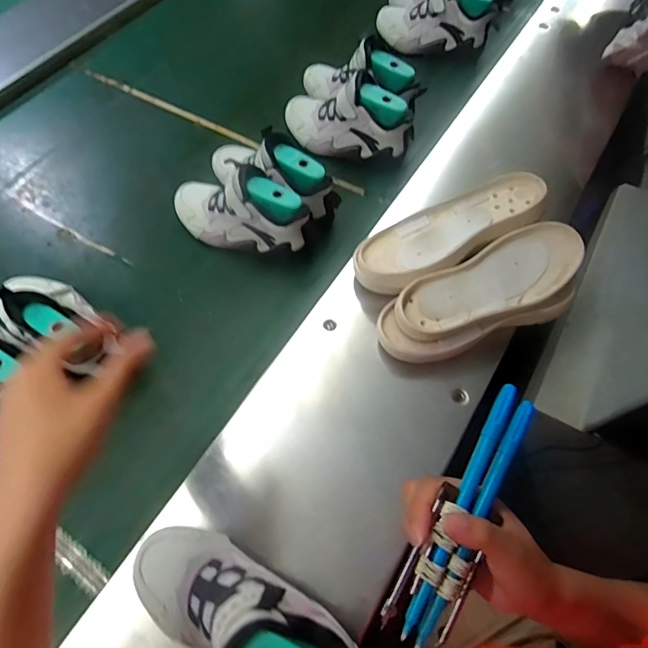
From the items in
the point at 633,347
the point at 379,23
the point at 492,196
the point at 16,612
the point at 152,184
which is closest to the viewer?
the point at 16,612

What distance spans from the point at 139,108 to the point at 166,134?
0.100 m

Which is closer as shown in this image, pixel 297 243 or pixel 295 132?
pixel 297 243

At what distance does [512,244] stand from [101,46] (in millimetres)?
925

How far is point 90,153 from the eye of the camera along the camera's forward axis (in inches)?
29.82

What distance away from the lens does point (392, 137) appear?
648 mm

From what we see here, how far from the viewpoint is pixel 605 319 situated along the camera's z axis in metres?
0.556

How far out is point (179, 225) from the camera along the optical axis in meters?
0.661

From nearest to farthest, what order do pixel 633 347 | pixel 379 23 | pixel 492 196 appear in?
pixel 633 347 → pixel 492 196 → pixel 379 23

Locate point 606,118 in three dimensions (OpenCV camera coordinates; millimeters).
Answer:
(488, -355, 734)

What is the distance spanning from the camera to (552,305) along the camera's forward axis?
510 millimetres

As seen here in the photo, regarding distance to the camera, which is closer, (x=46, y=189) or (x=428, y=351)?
(x=428, y=351)

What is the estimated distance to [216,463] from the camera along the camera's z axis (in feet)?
1.586

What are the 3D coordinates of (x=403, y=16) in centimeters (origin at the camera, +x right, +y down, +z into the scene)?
(15.1, -58.5, 80.7)

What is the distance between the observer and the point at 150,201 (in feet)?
2.278

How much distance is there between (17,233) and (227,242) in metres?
0.349

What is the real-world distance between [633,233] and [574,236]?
0.658 ft

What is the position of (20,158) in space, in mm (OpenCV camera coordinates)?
(-542, -297, 759)

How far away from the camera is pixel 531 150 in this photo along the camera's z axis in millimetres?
886

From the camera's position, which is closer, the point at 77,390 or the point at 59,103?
the point at 77,390

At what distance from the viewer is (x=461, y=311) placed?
495 mm

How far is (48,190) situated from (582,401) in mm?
869

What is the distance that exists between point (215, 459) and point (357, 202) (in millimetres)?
439
